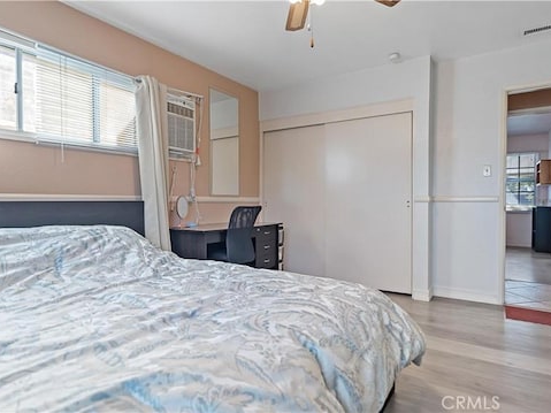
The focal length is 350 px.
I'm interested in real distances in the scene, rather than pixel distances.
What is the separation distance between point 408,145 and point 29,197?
3207 mm

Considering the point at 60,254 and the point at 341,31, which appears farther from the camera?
the point at 341,31

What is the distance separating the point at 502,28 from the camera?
276 cm

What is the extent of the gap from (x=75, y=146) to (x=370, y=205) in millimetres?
2769

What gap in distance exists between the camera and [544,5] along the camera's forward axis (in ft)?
7.95

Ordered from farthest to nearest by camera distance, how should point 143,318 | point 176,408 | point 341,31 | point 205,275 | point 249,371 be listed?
point 341,31 → point 205,275 → point 143,318 → point 249,371 → point 176,408

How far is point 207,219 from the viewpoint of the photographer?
3.72m

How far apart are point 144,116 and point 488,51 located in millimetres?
3170

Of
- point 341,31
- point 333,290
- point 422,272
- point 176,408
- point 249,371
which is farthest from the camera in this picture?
point 422,272

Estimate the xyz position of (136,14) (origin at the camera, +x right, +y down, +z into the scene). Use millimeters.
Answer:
(-1038, -1440, 2674)

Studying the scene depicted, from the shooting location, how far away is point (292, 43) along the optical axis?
310 centimetres

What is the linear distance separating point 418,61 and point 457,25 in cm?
64

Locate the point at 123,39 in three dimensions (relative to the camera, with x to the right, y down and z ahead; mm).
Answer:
(-1238, -1366, 2925)

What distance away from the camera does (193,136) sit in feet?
11.7

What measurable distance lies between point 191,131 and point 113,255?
1.81m

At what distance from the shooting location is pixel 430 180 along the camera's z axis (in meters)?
3.45

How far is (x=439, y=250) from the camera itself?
350 centimetres

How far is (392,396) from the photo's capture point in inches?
67.9

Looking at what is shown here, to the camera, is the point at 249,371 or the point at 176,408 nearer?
the point at 176,408

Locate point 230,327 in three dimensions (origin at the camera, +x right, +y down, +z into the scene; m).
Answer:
(-0.13, 0.37, 1.07)

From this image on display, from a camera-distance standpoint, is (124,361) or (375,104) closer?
(124,361)

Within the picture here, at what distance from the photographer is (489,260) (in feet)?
10.6

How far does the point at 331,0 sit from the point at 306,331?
2314 millimetres
